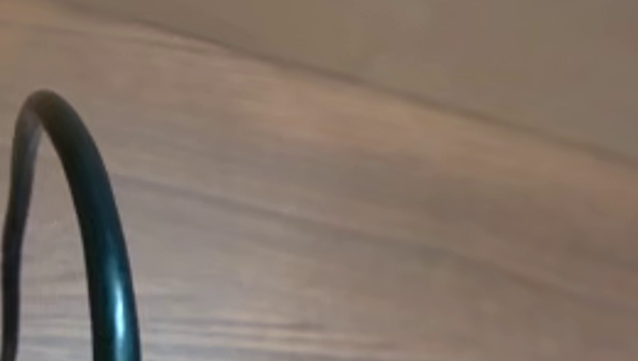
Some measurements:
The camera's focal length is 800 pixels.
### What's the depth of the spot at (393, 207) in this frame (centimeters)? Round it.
It's roughly 75cm from the lens.

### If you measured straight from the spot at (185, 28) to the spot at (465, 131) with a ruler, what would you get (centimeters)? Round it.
About 29cm apart.

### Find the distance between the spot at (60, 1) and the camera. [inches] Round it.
Roughly 28in.

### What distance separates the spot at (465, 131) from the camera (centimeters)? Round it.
It's 83cm away.

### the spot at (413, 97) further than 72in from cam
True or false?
False

